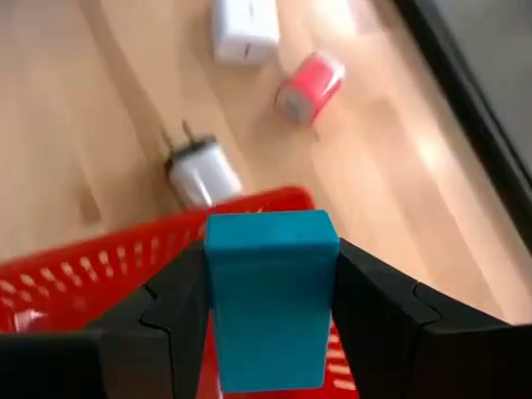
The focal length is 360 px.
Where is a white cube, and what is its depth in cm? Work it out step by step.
Position in the image: (246, 26)
Endpoints: (213, 32), (278, 32)
Size in the image = 278 - 213 = 65 px
Actual size ~ 4.1 cm
Depth = focal length * actual size / size in the image = 360 * 4.1 / 65 = 22.7 cm
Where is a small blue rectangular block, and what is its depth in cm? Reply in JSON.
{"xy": [270, 249], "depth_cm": 9.4}
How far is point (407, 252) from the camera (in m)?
0.242
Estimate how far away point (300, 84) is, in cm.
21.8
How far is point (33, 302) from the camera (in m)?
0.133
